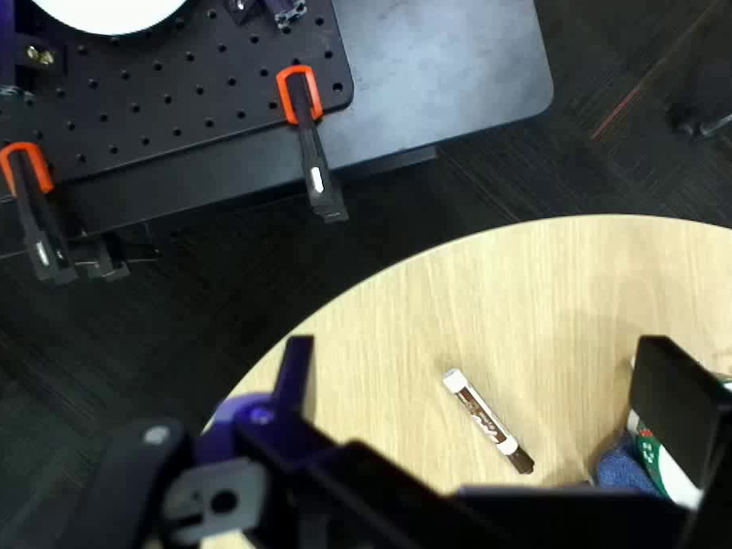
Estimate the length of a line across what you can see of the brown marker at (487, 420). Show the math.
True size ≈ 12.5 cm
Edge pixels: (447, 372), (531, 472)
Size in the image = √((531 − 447)² + (472 − 372)²) = 131 px
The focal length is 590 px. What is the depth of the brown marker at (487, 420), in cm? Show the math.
Depth = focal length × true size ÷ size in the image = 590 × 12.5 ÷ 131 = 56.3 cm
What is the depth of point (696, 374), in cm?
13.3
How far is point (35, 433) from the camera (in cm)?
127.9
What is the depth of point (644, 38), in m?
1.278
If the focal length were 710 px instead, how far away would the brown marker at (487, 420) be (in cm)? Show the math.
Depth = focal length × true size ÷ size in the image = 710 × 12.5 ÷ 131 = 67.7 cm
